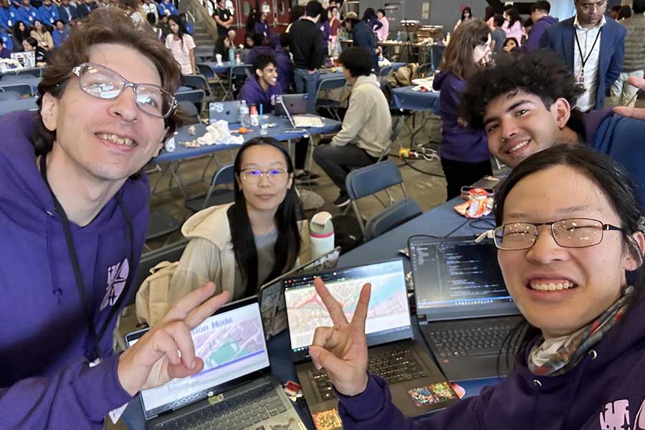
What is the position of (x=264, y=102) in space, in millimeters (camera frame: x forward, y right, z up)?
(4883, -653, 1269)

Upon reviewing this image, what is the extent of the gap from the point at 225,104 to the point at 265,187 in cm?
268

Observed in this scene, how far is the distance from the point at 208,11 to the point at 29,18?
4.80 m

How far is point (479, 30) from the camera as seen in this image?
3221 mm

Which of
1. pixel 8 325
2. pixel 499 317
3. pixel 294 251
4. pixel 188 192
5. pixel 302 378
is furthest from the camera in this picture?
pixel 188 192

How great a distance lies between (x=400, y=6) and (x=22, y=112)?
1521 cm

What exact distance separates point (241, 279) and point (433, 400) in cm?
99

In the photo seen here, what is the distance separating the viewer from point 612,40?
351 cm

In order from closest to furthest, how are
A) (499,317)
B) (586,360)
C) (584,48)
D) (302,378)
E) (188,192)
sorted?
(586,360), (302,378), (499,317), (584,48), (188,192)

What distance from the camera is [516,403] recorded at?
968mm

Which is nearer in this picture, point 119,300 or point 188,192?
point 119,300

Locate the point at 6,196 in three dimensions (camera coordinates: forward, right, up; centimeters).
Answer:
(108, -79, 5)

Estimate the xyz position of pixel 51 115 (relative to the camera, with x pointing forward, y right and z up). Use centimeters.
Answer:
(121, -76, 28)

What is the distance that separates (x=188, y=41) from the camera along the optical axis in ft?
25.6

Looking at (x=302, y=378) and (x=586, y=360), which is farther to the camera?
(x=302, y=378)

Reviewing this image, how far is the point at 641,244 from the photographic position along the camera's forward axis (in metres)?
0.92

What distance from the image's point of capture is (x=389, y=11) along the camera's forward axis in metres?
14.9

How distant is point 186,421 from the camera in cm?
120

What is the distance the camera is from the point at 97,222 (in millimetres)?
1279

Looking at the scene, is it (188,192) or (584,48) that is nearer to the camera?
(584,48)

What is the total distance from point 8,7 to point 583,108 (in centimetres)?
1362

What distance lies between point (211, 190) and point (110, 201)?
1.77 meters

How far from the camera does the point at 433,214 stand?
2.44 m
